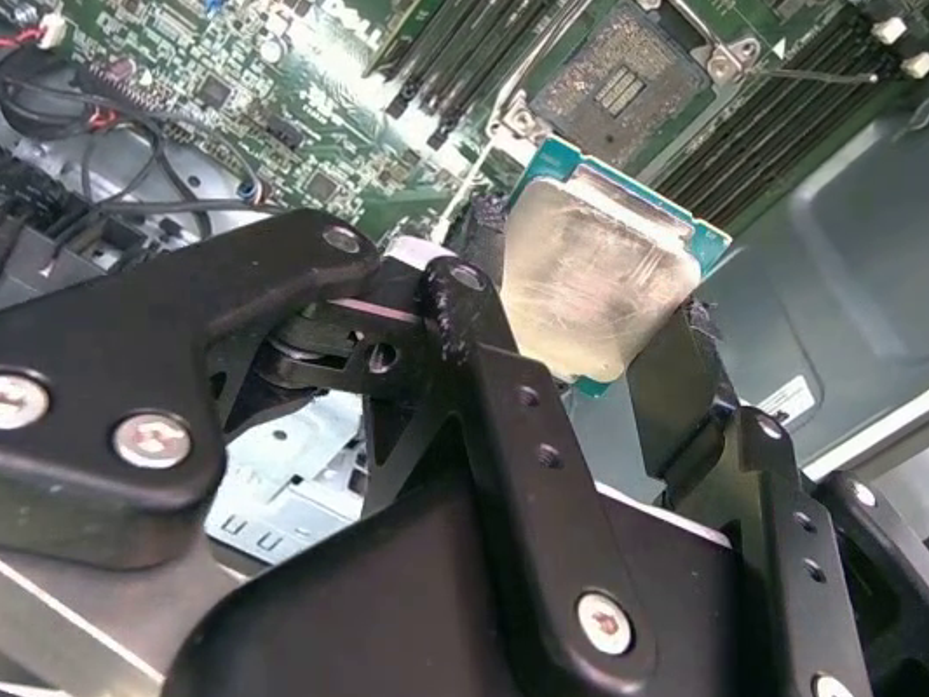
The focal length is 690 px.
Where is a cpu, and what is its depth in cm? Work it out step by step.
Location: (595, 270)
Edge pixels: (506, 224), (664, 319)
Span in pixels = √((664 − 506)² + (319 − 224)²) = 184 px
Actual span ≈ 4.1 cm
Depth = focal length × actual span / span in pixels = 690 × 4.1 / 184 = 15.4 cm
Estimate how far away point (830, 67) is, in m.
0.282
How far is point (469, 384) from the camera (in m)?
0.087
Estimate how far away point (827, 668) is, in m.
0.071
